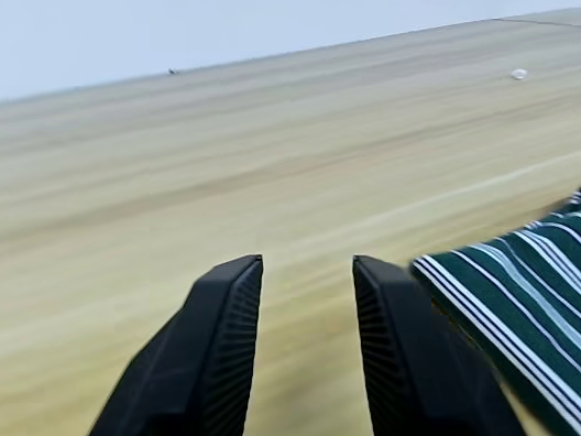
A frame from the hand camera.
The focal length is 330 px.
The surface at 566,328 sits 5.9 inches from the camera.
Of the surface at 237,127 and the surface at 497,215, the one sitting further away is the surface at 237,127.
The distance between the lens and the surface at 532,90 is 16.7 inches.
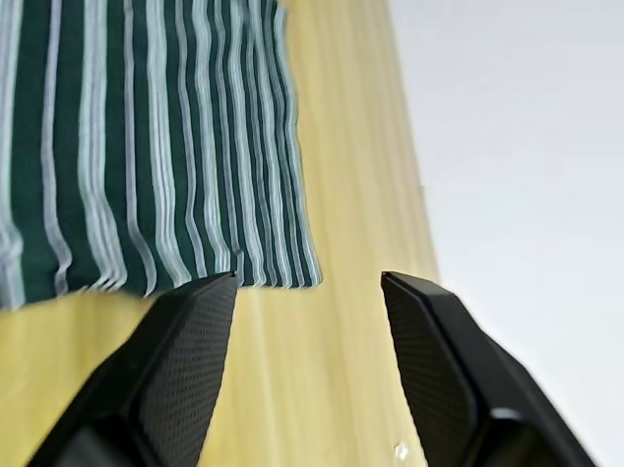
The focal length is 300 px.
The surface at 251,297 sits 8.4 inches from the camera.
Of the surface at 66,195 and the surface at 560,324, the one sitting further away is the surface at 560,324.
The distance between the lens and the surface at 249,23 is 11.7 inches.
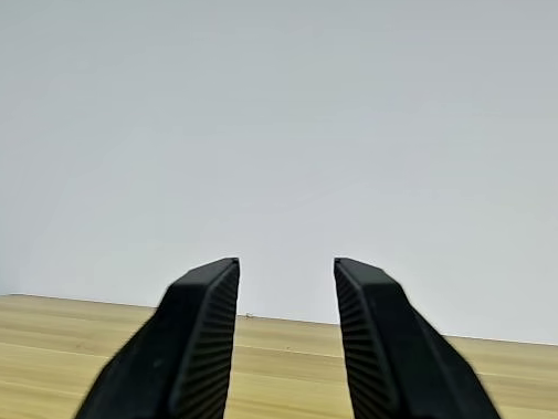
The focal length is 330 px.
The surface at 379,297 sits 2.7 inches from the camera.
Of the surface at 80,307 and the surface at 13,336, the one sitting further away is the surface at 80,307.
The distance between the lens and the surface at 348,248 is 26.9 inches.
